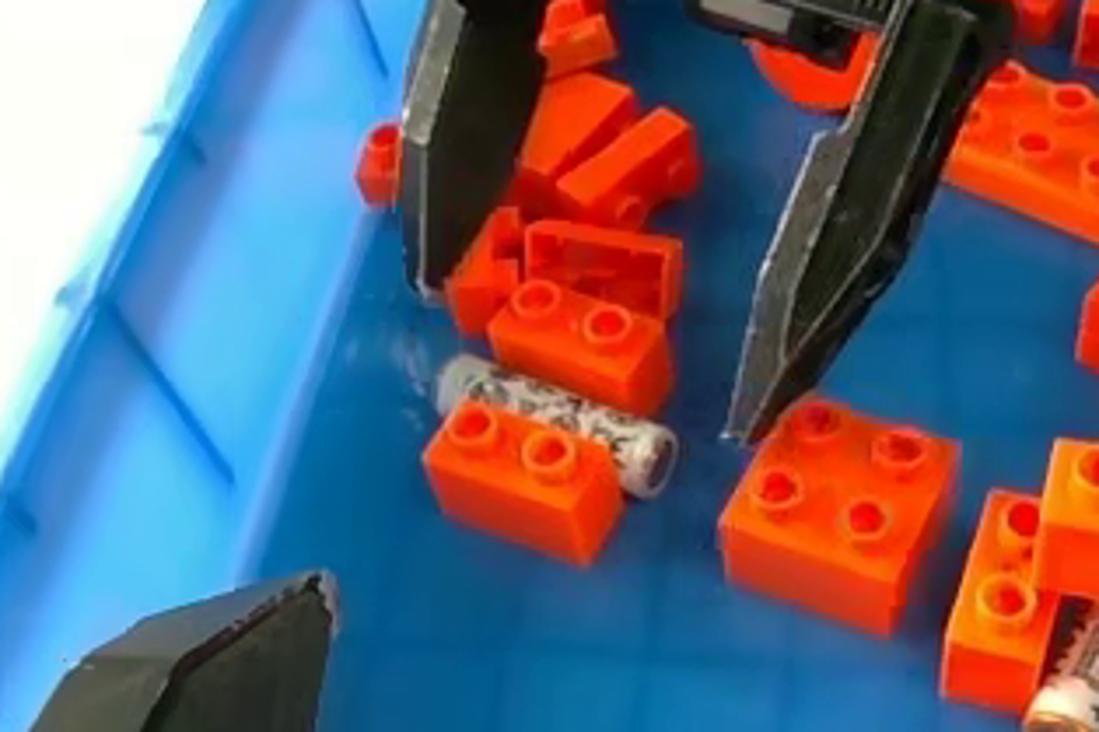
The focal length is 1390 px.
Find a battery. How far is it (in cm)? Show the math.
Location: (551, 411)
Endpoints: (440, 377), (671, 470)
Size in the image = √((671 − 440)² + (470 − 377)²) = 249 px
True size ≈ 4.6 cm
Depth = focal length × true size ÷ size in the image = 1390 × 4.6 ÷ 249 = 25.7 cm
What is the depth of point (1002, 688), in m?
0.21
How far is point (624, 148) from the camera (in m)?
0.27
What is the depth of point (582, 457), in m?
0.23
